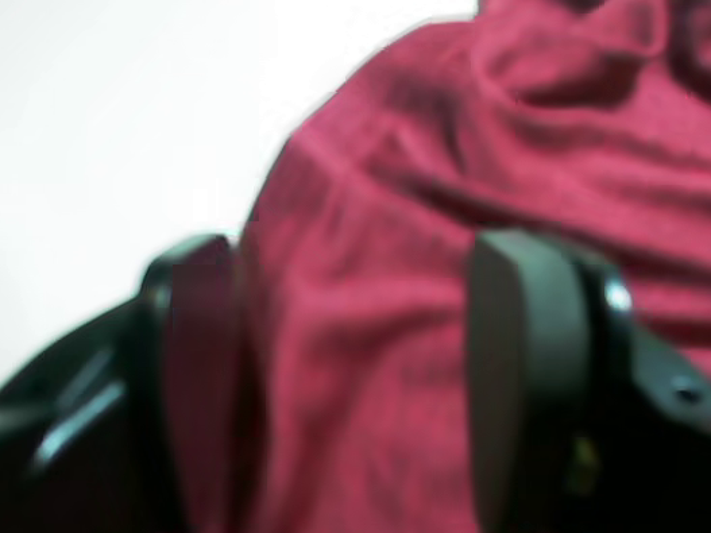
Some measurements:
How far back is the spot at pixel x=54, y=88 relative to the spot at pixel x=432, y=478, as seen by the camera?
45 mm
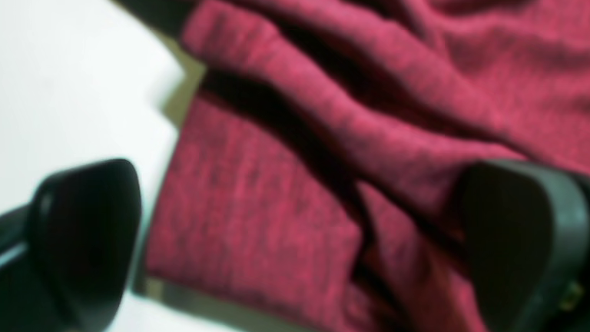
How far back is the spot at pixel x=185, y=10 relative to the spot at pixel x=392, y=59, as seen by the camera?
35 mm
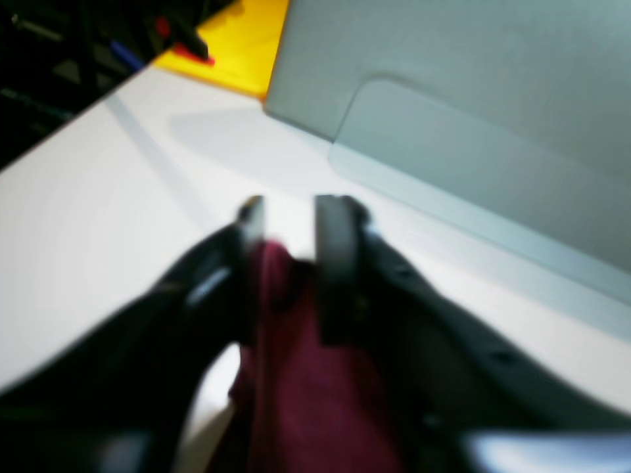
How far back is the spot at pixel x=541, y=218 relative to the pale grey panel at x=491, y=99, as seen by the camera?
81 mm
